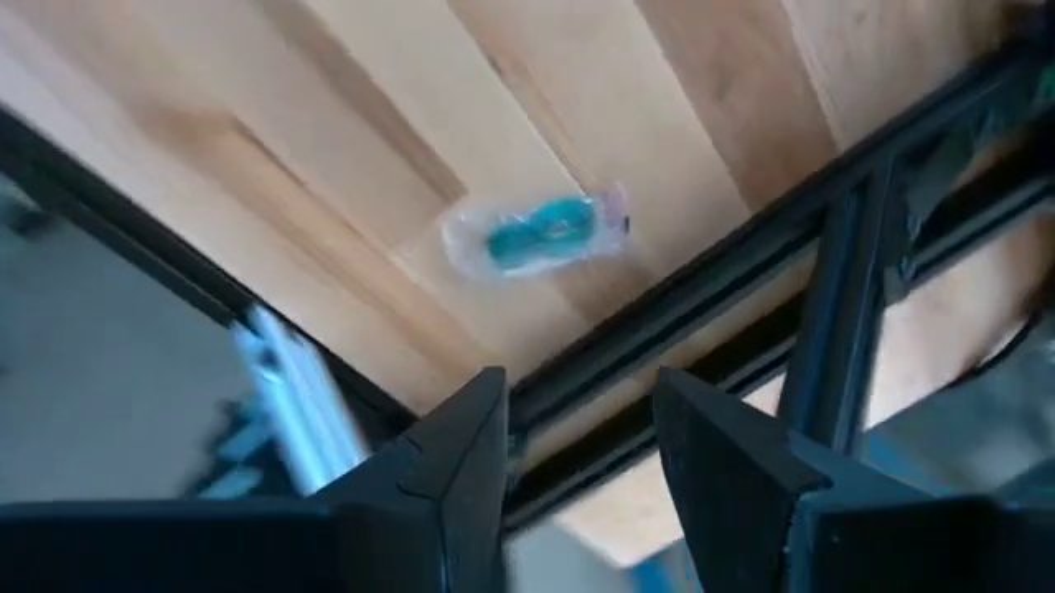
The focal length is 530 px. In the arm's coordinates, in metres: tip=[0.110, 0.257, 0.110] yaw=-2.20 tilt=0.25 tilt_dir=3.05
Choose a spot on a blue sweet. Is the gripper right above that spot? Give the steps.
Blue sweet: at (536, 234)
Going straight down, the gripper lands at: (527, 178)
Gap right in the image ≈ 0.003 m
Gap up in the image ≈ -0.023 m
Image right, in the arm's axes = (cos(yaw), sin(yaw)) = (cos(-2.20), sin(-2.20)) = (-0.589, -0.808)
Image up, in the arm's axes = (-sin(yaw), cos(yaw)) = (0.808, -0.589)
Move = gap right × image right + gap up × image up = 0.003 × (-0.589, -0.808) + (-0.023) × (0.808, -0.589) = (-0.020, 0.011) m
Target = tip + move = (0.110, 0.257) + (-0.020, 0.011) = (0.090, 0.268) m
Distance to move = √((-0.020)² + 0.011²) = 0.023 m
Lined up (within 0.02 m)? 0.023 ≥ 0.02, so no
